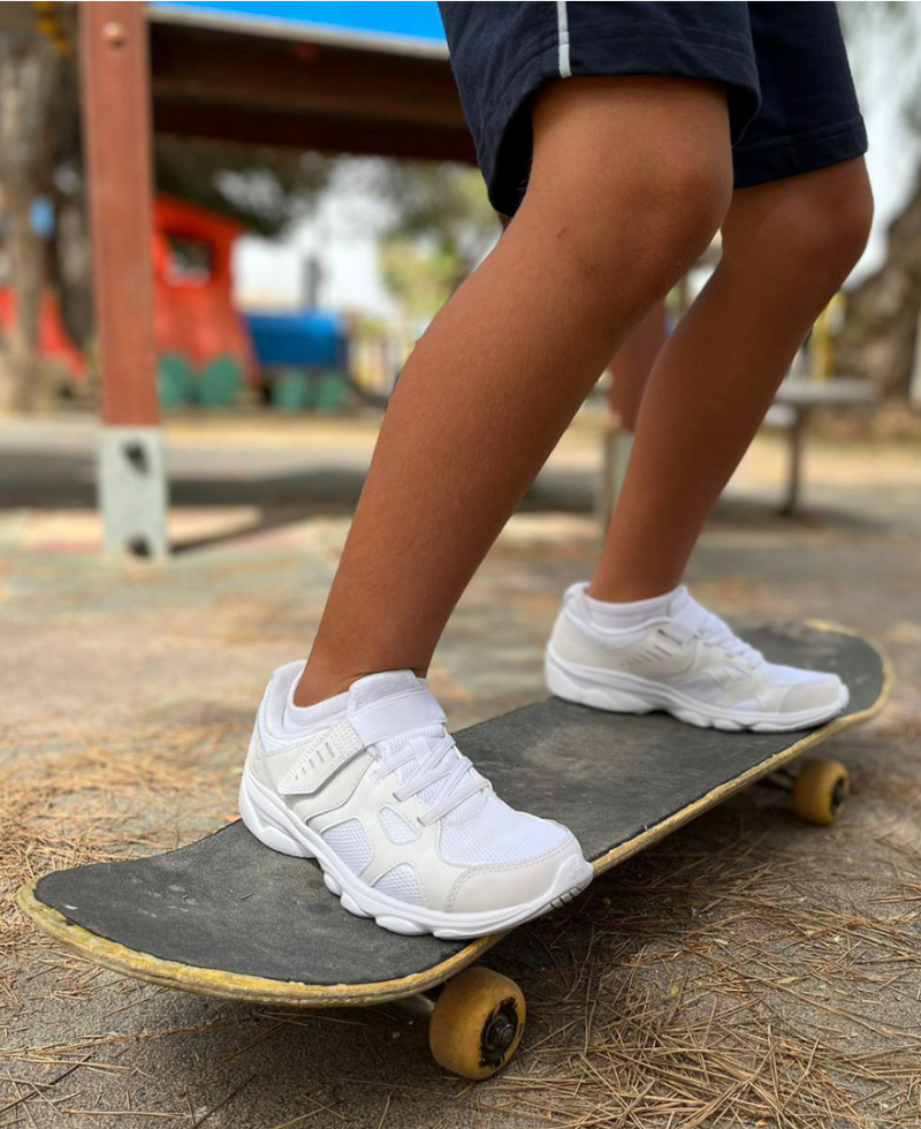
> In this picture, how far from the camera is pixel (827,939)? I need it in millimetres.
1121 mm
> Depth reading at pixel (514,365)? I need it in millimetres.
972 mm
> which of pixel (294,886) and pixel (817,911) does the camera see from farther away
pixel (817,911)
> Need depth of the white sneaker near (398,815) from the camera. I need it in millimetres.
978 mm
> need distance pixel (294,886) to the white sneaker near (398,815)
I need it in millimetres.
80 mm
